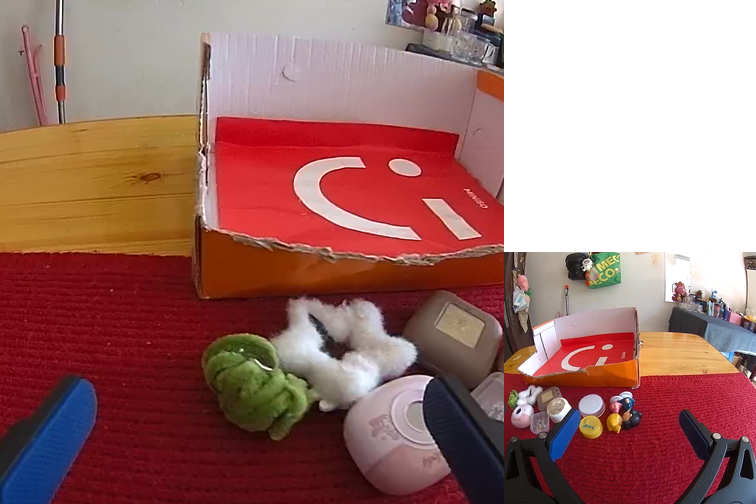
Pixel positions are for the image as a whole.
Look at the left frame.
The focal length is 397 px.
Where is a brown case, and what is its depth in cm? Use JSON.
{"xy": [451, 336], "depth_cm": 16.9}
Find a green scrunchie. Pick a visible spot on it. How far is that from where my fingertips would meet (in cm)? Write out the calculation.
Where the fingertips would meet: pixel (257, 367), depth ≈ 13.1 cm
Green scrunchie: pixel (254, 388), depth ≈ 13.7 cm
Forward = object depth - fingertip depth = 13.7 - 13.1 = 0.6 cm
Right of the fingertips ≈ -0.1 cm
Down from the fingertips ≈ 1.0 cm
Total distance = √(forward² + right² + down²) = √(0.6² + (-0.1)² + 1.0²) = 1.2 cm
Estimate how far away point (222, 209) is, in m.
0.266
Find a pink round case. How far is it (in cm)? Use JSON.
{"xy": [393, 435], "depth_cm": 12.5}
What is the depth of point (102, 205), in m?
0.280
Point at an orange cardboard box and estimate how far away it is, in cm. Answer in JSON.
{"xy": [375, 268], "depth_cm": 18.0}
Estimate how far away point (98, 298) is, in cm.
19.8
